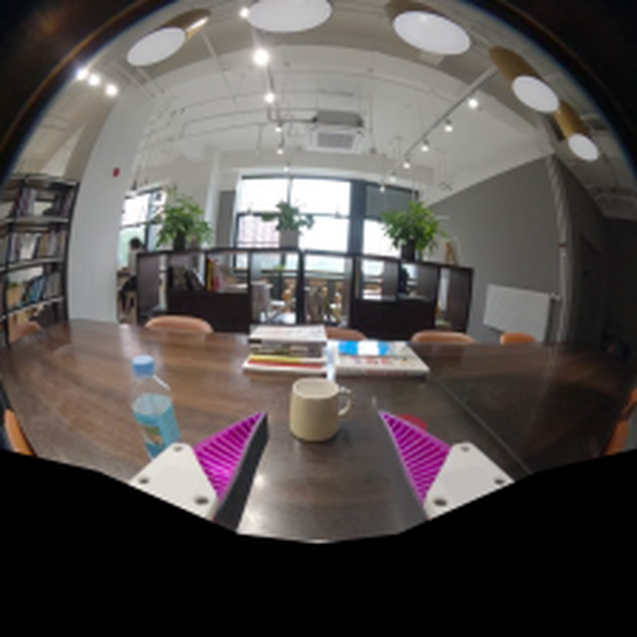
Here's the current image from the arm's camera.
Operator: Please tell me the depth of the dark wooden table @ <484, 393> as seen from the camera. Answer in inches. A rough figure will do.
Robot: 21
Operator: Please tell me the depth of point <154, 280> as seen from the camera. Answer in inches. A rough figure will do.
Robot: 80
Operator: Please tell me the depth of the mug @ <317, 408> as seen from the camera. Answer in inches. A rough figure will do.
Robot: 15
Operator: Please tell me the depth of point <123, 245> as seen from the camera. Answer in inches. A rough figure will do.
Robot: 208
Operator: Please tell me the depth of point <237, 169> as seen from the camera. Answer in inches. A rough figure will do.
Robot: 207
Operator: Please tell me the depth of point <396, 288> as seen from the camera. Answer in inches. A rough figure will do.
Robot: 73
